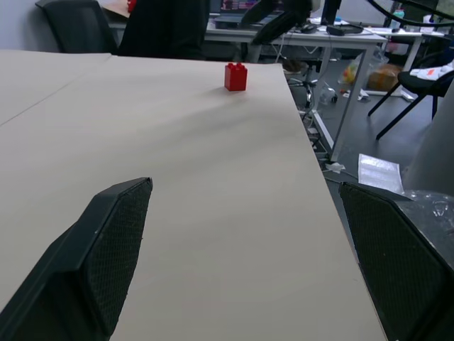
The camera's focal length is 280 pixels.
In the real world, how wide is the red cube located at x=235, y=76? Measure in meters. Something like 0.043 meters.
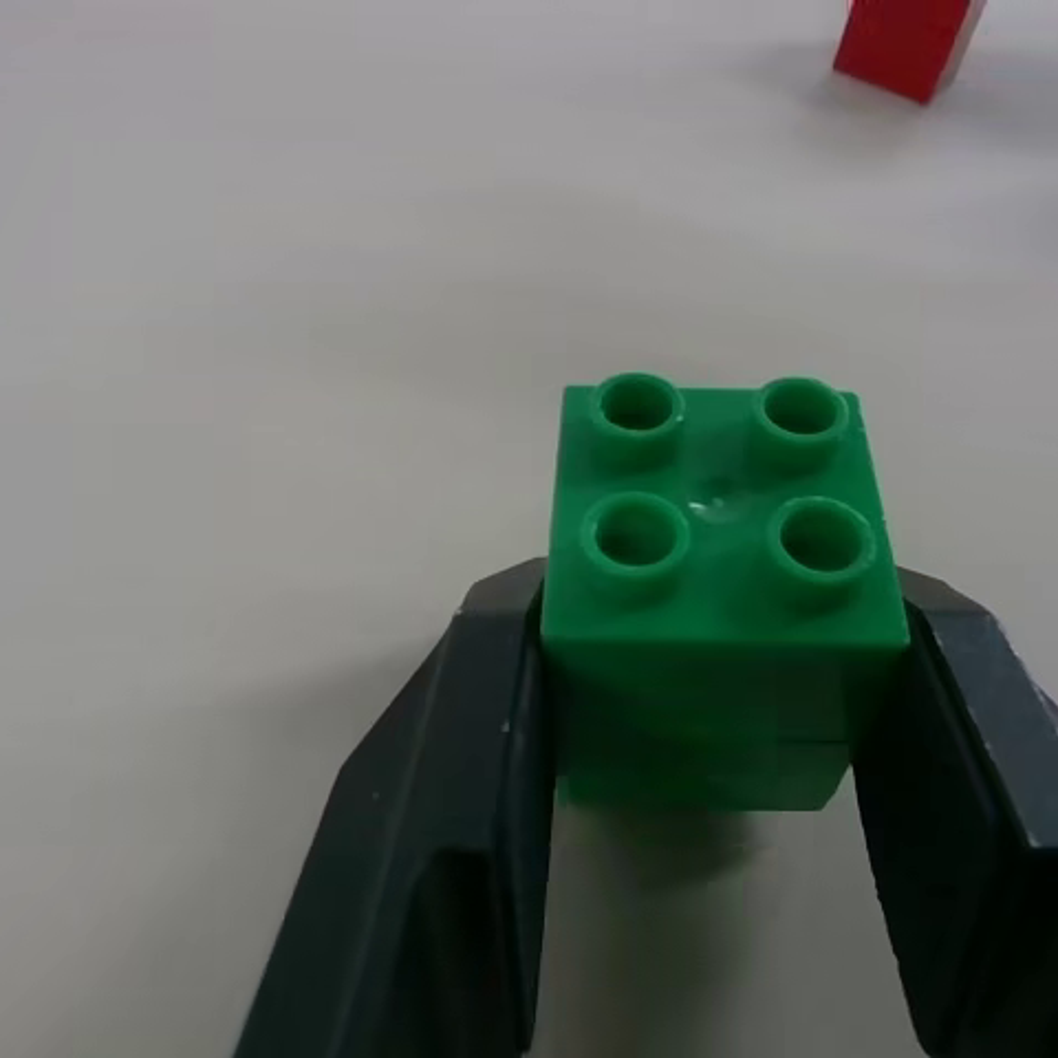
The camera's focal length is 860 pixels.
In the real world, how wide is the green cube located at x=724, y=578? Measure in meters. Something like 0.031 meters.
